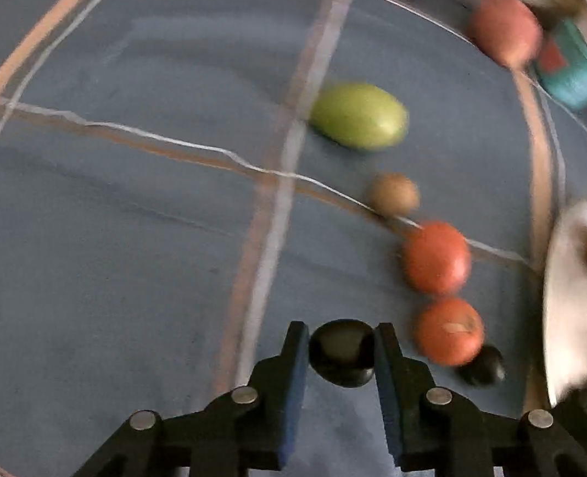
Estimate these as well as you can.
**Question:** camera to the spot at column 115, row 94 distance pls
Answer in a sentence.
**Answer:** Its depth is about 17.0 cm.

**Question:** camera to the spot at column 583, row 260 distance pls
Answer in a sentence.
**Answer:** Its depth is about 22.1 cm.

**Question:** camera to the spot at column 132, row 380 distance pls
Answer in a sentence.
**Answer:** Its depth is about 13.5 cm.

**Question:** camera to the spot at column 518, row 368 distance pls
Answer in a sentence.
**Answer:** Its depth is about 17.8 cm.

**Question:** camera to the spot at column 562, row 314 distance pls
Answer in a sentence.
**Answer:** Its depth is about 20.0 cm.

